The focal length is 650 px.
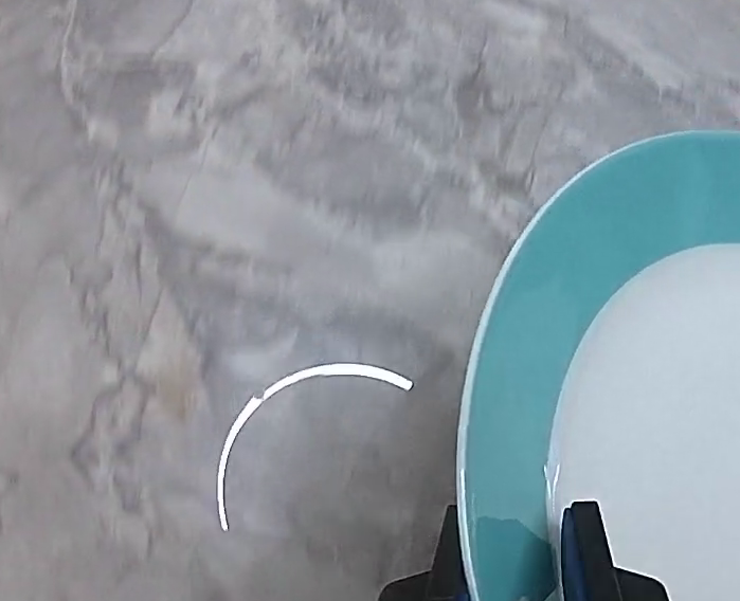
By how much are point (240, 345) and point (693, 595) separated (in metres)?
0.147

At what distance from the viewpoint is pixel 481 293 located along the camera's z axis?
223mm

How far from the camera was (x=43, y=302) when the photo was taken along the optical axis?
0.645ft

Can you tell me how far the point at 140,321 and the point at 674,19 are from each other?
31.1 centimetres

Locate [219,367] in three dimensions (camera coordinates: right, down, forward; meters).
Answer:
(-0.047, 0.020, 0.198)

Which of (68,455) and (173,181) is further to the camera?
(173,181)

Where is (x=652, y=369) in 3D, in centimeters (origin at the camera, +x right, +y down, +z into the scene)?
(6.7, 1.6, 14.4)

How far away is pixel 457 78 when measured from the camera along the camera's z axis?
0.261 meters

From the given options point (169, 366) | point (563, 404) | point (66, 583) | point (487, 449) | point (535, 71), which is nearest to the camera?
point (487, 449)

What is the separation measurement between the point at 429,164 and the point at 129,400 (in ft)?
0.440

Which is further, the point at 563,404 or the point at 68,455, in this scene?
the point at 68,455

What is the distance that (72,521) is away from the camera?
6.80 inches

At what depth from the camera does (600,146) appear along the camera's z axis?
0.856 ft

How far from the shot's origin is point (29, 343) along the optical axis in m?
0.191

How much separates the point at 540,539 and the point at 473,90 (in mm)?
198

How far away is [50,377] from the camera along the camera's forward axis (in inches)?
7.40

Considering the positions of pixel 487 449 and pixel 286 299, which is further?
pixel 286 299

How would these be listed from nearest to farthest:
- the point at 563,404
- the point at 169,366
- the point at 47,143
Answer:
1. the point at 563,404
2. the point at 169,366
3. the point at 47,143

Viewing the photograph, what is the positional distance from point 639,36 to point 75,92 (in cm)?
26.8

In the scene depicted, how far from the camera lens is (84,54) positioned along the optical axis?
0.237 metres

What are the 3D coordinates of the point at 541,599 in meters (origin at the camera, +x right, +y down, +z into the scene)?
(0.029, 0.054, 0.106)

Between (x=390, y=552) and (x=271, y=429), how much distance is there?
5.1 centimetres

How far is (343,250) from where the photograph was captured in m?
0.221
